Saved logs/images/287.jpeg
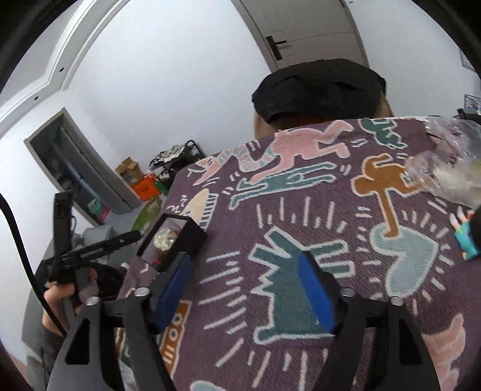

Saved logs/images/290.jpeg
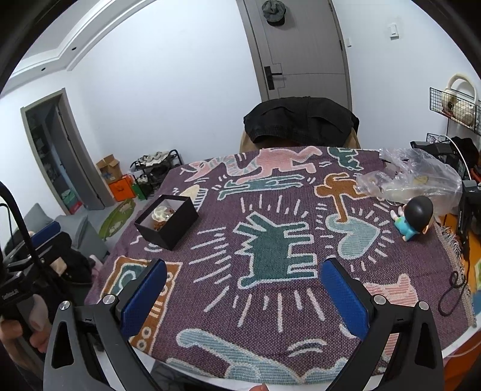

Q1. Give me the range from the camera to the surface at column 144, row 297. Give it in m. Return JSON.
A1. {"answer_m": 0.08}

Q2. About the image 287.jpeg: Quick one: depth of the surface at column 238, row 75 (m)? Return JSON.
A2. {"answer_m": 1.33}

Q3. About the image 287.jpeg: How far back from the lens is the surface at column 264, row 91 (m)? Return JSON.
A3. {"answer_m": 0.59}

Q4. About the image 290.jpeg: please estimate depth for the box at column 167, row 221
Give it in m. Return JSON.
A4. {"answer_m": 0.35}

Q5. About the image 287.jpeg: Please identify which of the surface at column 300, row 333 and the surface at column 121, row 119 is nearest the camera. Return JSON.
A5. {"answer": "surface at column 300, row 333"}

